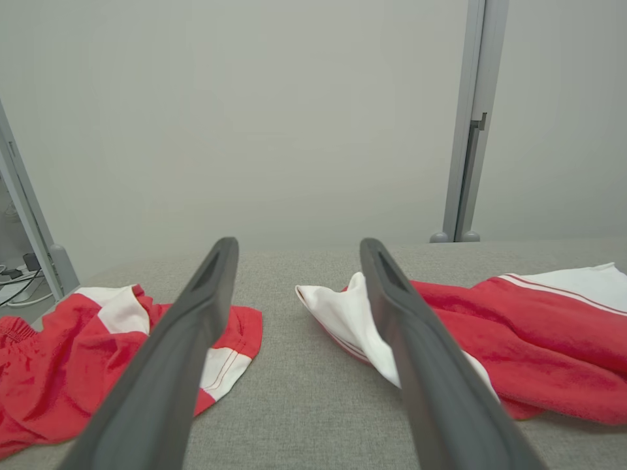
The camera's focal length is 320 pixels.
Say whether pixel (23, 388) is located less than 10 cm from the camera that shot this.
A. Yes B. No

B

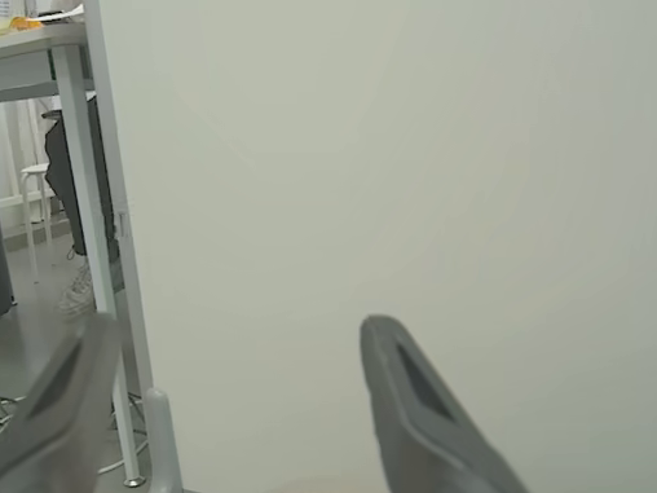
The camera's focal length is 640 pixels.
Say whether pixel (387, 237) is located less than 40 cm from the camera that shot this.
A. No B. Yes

A

